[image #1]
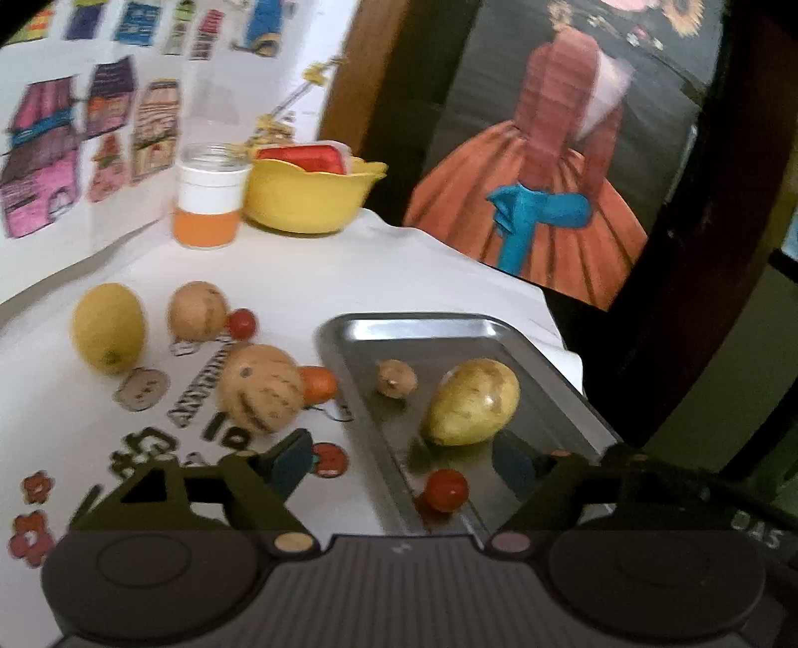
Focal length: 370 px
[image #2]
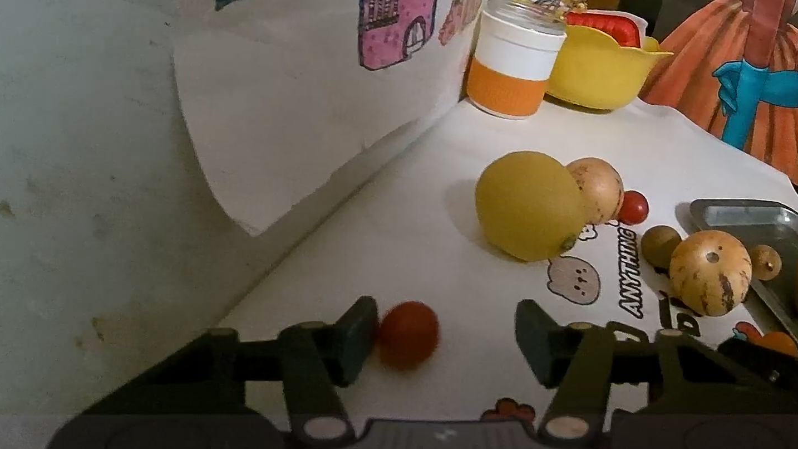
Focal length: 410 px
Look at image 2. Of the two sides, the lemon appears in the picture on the right.
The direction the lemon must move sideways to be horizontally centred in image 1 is right.
